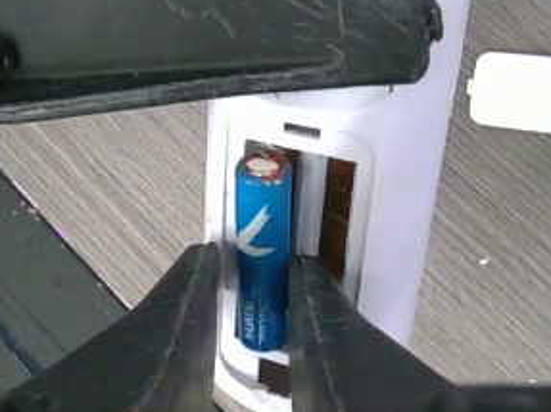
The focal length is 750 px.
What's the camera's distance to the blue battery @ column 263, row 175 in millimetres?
About 133mm

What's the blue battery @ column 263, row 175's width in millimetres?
About 10mm

